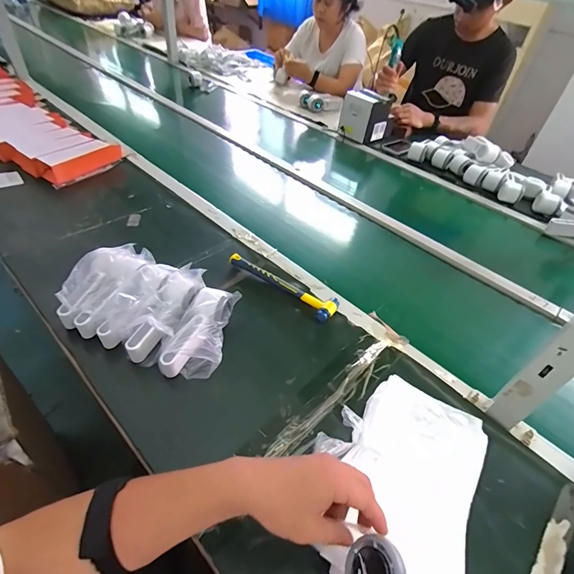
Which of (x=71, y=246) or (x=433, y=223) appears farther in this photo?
(x=433, y=223)

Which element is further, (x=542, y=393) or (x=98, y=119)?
(x=98, y=119)

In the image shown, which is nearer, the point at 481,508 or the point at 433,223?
the point at 481,508

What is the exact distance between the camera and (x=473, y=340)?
0.685 m

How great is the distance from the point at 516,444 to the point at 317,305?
0.373m

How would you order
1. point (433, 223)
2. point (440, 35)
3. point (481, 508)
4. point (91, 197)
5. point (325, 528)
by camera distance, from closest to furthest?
point (325, 528)
point (481, 508)
point (91, 197)
point (440, 35)
point (433, 223)

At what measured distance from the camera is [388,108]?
129.2cm

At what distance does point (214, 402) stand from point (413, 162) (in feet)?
3.406

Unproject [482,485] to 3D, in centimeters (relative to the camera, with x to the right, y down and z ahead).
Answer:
(26.1, 26.5, 47.3)

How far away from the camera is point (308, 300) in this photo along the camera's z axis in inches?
26.84

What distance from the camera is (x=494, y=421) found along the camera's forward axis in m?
0.535

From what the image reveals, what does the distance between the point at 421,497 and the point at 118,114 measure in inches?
68.21

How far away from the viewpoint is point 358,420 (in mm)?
472

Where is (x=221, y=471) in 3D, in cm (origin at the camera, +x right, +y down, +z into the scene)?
(-6.2, 17.5, 33.6)

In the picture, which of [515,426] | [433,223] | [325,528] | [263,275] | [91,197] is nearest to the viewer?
[325,528]

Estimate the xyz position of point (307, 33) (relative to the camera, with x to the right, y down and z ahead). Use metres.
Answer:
(0.098, -1.231, 1.721)

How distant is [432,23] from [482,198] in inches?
33.85

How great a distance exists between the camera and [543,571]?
1.367 ft

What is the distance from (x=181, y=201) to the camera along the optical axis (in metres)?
0.891

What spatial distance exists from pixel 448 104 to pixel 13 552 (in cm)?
174.3

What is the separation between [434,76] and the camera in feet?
4.818

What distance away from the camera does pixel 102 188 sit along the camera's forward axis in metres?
0.945

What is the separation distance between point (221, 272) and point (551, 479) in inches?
25.02
